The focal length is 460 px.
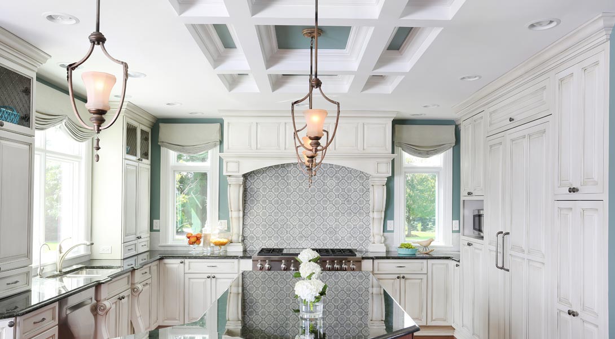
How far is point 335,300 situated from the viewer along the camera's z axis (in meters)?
2.85

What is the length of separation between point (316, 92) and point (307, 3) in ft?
6.18

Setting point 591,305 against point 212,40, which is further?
point 212,40

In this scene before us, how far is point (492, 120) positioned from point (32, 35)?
144 inches

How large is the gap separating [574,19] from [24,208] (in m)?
3.57

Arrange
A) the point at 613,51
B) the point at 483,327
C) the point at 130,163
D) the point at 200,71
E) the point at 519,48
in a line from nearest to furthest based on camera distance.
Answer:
the point at 613,51 → the point at 519,48 → the point at 200,71 → the point at 483,327 → the point at 130,163

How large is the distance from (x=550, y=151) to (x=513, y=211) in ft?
2.55

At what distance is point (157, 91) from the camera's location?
4.33 metres

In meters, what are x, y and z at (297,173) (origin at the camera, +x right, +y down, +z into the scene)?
(-0.13, 0.05, 5.78)

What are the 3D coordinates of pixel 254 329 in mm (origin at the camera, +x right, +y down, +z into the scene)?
(-253, 764, 2193)

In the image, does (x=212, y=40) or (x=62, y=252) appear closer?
(x=212, y=40)

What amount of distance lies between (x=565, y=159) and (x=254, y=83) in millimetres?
2704

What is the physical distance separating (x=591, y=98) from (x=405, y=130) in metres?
3.22

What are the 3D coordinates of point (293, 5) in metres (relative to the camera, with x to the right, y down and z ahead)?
(-0.08, -0.91, 2.53)

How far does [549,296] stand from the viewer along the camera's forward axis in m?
3.10

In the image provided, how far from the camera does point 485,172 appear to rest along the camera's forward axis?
169 inches

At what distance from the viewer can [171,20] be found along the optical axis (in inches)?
101

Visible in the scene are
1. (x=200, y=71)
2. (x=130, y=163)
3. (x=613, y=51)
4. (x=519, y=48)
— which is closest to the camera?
(x=613, y=51)

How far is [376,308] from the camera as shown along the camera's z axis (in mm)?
2646

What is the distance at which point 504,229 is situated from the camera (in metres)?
3.86

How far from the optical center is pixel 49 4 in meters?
2.36

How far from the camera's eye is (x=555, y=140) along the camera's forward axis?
3.02 meters

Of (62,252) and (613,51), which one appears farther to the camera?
(62,252)
